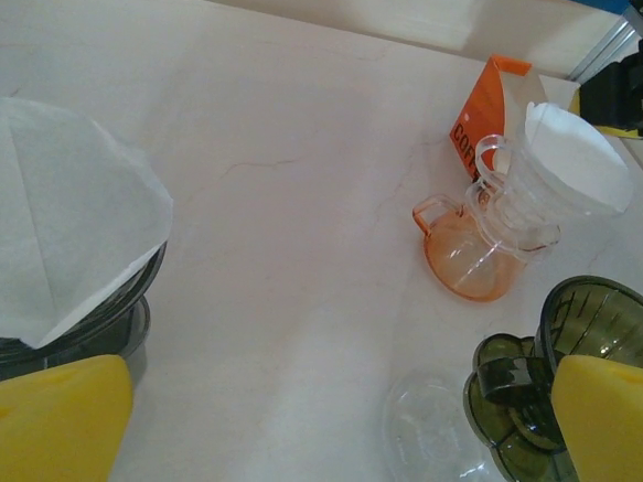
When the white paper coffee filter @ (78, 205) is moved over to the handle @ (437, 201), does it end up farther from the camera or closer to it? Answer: farther
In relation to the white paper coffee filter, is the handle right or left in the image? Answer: right
